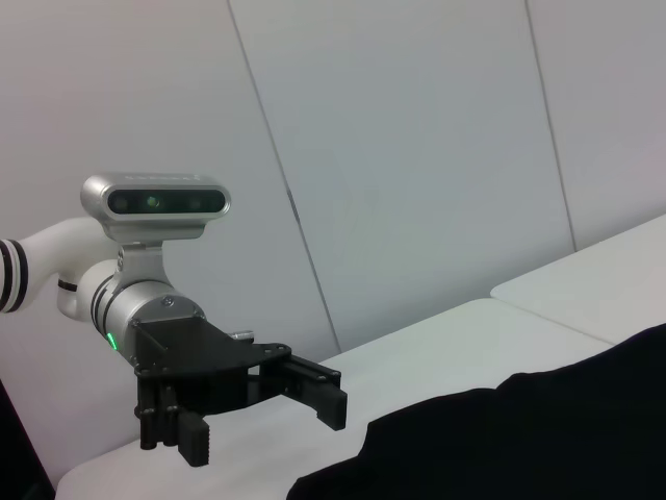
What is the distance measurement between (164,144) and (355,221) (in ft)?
0.854

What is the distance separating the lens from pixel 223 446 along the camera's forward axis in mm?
688

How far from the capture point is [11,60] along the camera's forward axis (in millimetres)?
690

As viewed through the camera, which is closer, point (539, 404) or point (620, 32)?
point (539, 404)

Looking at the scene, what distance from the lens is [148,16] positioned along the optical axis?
71.7 centimetres

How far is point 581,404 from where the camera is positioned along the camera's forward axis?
0.554 m

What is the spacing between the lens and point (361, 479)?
54.3 cm

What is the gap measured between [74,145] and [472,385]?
0.516 metres

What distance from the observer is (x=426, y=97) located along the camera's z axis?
2.720 feet

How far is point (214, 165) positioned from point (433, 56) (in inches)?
12.35

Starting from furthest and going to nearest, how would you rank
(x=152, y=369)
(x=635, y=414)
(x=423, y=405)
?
(x=423, y=405)
(x=635, y=414)
(x=152, y=369)

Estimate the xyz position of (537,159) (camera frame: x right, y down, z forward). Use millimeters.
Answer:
(279, -129, 895)

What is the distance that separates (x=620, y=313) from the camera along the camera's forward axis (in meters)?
0.701

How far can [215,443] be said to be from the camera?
70.0 cm

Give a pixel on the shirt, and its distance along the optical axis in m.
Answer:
[520,439], 0.531 m

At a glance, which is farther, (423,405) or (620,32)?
(620,32)

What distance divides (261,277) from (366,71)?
0.296 metres

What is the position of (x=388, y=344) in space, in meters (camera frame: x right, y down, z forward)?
(0.063, 0.119, 0.808)
